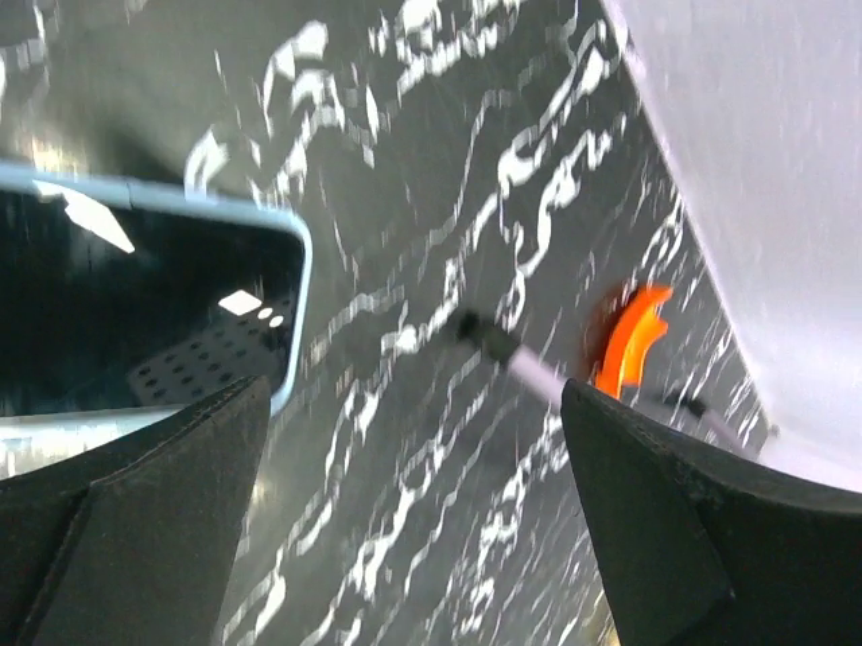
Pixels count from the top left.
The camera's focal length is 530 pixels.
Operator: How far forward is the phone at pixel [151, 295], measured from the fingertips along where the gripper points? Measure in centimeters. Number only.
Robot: 2.8
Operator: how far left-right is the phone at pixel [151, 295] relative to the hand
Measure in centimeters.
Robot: left 8.0
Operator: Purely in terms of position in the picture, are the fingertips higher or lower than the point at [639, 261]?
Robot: lower
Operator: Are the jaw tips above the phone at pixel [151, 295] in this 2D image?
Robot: no
